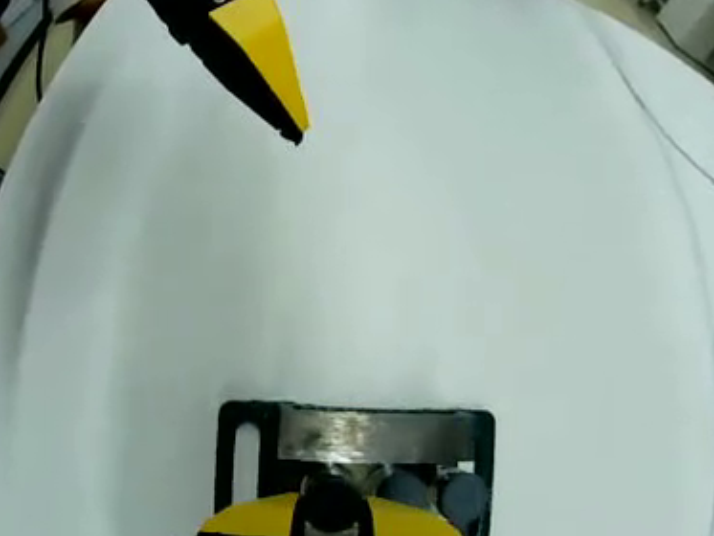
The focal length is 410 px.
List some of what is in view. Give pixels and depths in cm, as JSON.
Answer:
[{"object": "rubber stopper", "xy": [330, 502], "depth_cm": 10.7}]

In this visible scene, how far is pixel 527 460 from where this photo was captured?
0.630ft

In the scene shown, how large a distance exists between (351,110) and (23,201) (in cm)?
22.4

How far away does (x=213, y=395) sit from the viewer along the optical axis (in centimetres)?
17.8

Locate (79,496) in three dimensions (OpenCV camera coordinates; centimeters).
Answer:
(-13.8, 11.3, 14.5)

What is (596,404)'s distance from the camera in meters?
0.211

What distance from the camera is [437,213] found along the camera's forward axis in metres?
0.236

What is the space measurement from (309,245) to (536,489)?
0.611 ft

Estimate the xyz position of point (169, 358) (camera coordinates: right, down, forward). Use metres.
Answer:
(-0.092, 0.044, 0.180)

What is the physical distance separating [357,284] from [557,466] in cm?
15.7

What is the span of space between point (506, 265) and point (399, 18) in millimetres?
234

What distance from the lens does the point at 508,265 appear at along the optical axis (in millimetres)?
232

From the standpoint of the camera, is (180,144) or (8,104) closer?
(180,144)

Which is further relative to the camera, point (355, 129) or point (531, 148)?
point (531, 148)

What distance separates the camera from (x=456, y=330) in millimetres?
212

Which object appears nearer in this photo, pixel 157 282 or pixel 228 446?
pixel 228 446

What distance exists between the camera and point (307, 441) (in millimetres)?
139

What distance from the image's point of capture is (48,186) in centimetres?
20.1
